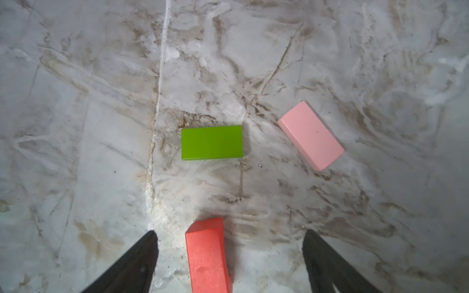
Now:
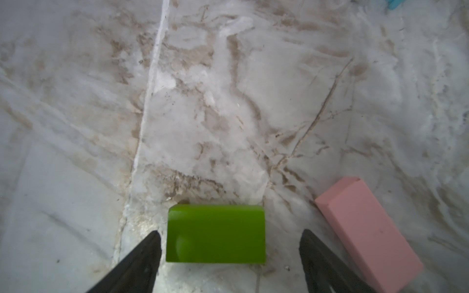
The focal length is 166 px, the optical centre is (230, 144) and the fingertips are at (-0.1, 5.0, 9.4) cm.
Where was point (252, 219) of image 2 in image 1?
[233, 131]
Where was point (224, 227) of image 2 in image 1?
[216, 136]
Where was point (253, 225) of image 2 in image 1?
[233, 134]
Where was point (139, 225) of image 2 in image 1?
[163, 147]
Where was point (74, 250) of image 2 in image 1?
[124, 165]
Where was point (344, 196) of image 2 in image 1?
[292, 112]
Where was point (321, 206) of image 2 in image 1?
[280, 124]
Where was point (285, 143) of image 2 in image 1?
[256, 87]
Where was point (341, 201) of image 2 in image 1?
[290, 117]
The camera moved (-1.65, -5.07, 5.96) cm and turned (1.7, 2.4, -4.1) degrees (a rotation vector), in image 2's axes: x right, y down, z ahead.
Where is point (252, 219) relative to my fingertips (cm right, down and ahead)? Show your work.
Same point in image 1: (233, 131)
Lens distortion: small
With the camera's turn undone = (233, 131) rotated by (-1.7, -2.4, 4.1) degrees = (227, 136)
Shift in y = 136 - 219 = -83 px
Pixels from centre = 136 - 144 = -8 px
Depth = (focal length * move down - pixels from centre * move ahead) / shift = (166 * (-5.07) - (-8) * 5.96) / (-83) = (-841.62 - (-47.68)) / (-83) = -793.94 / (-83) = 9.6 cm
Right of the camera: about 1.3 cm
Down from the camera: about 4.1 cm
From the fingertips = (right, down, depth) - fingertips = (1.3, 4.1, 9.6) - (-0.1, 5.0, 9.4) = (1.4, -0.9, 0.2) cm
Between the fingers? maybe
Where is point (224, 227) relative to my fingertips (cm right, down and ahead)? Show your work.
Same point in image 1: (216, 136)
Lens distortion: small
With the camera's turn undone = (216, 136) rotated by (-1.7, -2.4, 4.1) degrees = (209, 140)
Shift in y = 140 - 227 = -87 px
Pixels from centre = 140 - 144 = -4 px
Depth = (focal length * move down - pixels from centre * move ahead) / shift = (166 * (-5.07) - (-4) * 5.96) / (-87) = (-841.62 - (-23.84)) / (-87) = -817.78 / (-87) = 9.4 cm
Right of the camera: about -0.3 cm
Down from the camera: about 4.4 cm
From the fingertips = (right, down, depth) - fingertips = (-0.3, 4.4, 9.4) - (-0.1, 5.0, 9.4) = (-0.2, -0.6, 0.0) cm
Between the fingers? yes
